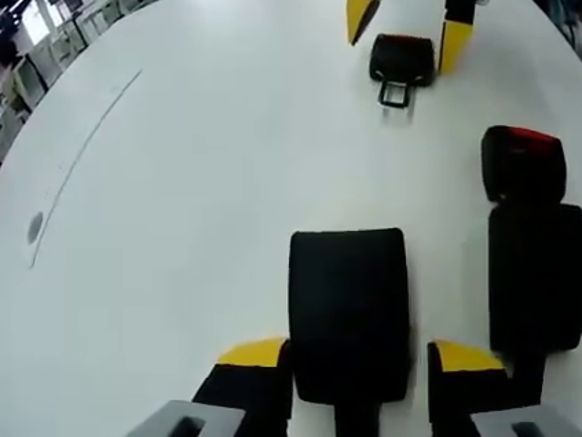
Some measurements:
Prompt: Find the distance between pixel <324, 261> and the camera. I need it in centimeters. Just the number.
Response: 12

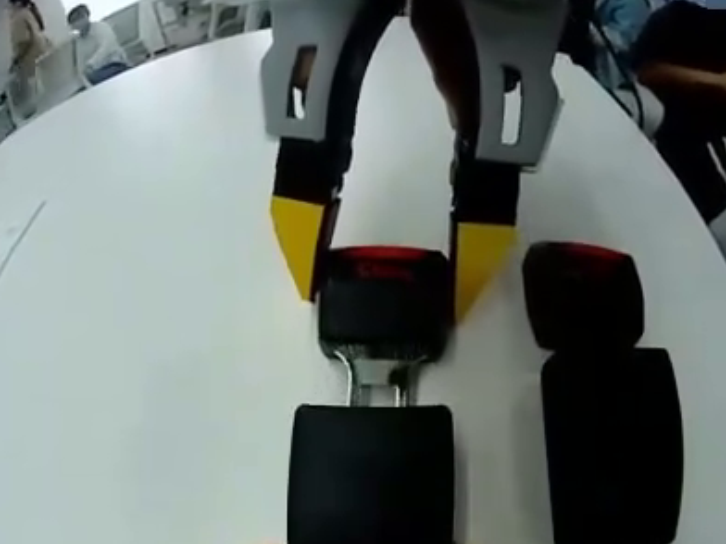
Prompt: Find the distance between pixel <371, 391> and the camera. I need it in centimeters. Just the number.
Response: 15

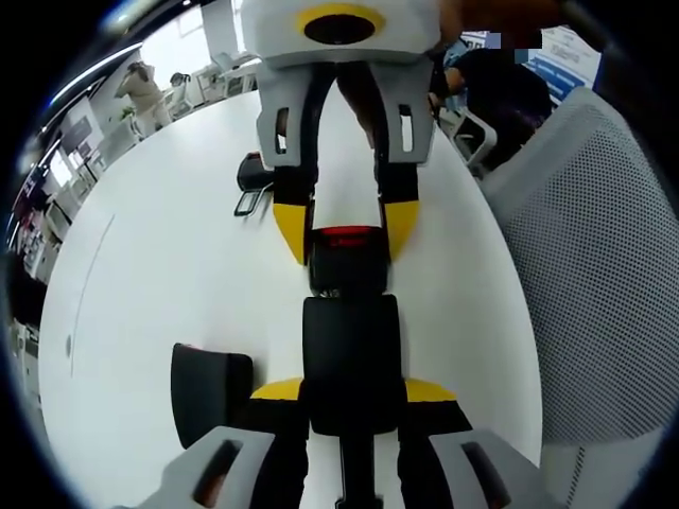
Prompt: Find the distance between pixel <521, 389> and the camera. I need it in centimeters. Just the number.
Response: 12

